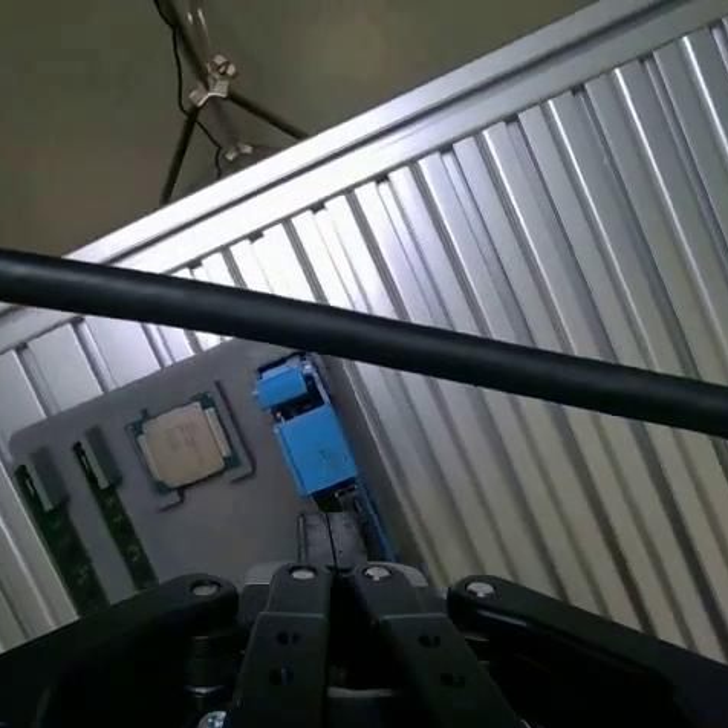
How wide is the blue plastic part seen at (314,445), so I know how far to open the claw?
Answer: 0.020 m.
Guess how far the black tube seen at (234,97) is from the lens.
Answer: 0.816 m.
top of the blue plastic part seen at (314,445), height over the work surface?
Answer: 0.165 m.
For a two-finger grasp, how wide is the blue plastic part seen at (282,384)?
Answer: 0.016 m.
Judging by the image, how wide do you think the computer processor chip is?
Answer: 0.049 m.
